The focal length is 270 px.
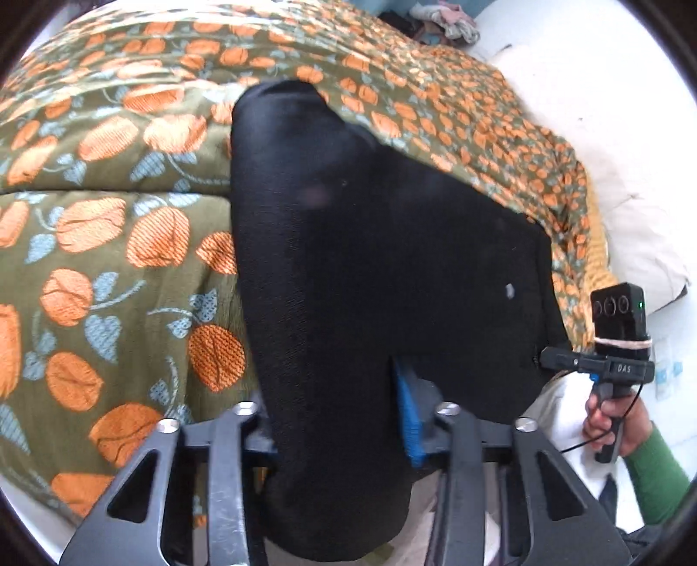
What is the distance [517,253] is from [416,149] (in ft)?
0.625

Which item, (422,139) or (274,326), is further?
(422,139)

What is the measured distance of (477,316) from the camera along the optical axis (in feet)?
0.529

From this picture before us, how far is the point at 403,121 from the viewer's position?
33.4 cm

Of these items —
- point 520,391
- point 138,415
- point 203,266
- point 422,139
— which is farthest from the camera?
point 422,139

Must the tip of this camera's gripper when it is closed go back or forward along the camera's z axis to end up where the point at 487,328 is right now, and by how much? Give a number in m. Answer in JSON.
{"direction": "forward", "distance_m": 0.034}

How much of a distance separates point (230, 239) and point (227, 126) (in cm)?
10.3

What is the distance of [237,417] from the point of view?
7.4cm

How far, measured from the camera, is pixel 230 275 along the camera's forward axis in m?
0.121

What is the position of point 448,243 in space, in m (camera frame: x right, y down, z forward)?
(0.066, -0.028, 0.161)

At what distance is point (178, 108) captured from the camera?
0.143 m

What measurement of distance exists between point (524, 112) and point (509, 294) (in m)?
1.353

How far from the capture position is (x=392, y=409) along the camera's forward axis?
0.331 feet

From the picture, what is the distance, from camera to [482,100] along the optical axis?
734mm

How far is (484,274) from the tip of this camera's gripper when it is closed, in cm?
11.9

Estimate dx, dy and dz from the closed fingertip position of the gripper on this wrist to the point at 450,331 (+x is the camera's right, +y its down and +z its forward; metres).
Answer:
(0.060, -0.010, 0.013)

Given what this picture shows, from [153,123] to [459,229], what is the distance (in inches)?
9.16

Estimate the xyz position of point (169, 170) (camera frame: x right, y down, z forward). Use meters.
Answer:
(-0.107, -0.072, 0.127)

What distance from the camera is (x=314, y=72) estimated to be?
265 millimetres

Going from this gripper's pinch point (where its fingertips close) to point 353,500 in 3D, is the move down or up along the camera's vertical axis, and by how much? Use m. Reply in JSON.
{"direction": "down", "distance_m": 0.046}

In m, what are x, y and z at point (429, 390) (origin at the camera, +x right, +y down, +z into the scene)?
(0.032, 0.039, 0.093)

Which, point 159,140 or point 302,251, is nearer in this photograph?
point 302,251

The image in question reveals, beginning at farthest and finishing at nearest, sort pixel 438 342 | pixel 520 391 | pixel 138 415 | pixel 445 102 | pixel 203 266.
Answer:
pixel 445 102 → pixel 520 391 → pixel 438 342 → pixel 203 266 → pixel 138 415

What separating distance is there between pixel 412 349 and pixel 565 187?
893 millimetres

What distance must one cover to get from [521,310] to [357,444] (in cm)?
18.7

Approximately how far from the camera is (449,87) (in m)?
0.630

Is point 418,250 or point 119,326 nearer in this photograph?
point 119,326
